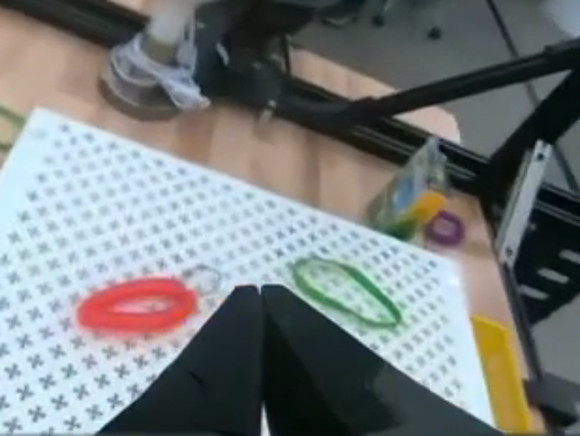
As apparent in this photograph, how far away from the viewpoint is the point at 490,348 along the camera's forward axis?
58.4 centimetres

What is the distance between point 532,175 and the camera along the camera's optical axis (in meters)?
0.773

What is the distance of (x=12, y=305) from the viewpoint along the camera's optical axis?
28.3cm

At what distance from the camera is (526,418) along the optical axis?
564 mm

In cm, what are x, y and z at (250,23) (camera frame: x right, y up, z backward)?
(-4.5, 21.3, -66.1)

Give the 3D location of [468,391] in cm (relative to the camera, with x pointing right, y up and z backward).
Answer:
(10.7, -10.6, -39.0)

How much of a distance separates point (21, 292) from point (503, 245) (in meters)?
0.613

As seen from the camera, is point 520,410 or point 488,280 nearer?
point 520,410

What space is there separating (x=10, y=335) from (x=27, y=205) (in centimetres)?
8.2

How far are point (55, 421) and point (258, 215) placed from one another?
0.193 m

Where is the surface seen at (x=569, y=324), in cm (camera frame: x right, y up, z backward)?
(95.6, -36.6, -225.3)

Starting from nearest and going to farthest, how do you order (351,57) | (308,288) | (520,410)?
(308,288) < (520,410) < (351,57)

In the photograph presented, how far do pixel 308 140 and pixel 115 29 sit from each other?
0.267 m

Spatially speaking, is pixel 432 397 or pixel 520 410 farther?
pixel 520 410

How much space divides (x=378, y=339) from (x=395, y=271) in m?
0.065

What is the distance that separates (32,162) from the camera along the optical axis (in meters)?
0.347

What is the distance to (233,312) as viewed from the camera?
0.093m

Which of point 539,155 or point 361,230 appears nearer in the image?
point 361,230

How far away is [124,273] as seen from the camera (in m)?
0.328

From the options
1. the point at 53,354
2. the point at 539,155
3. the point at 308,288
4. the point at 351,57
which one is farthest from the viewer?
the point at 351,57

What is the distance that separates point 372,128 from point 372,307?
1.431ft

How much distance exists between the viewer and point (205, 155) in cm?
64.2

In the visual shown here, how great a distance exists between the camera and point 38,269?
30.3cm
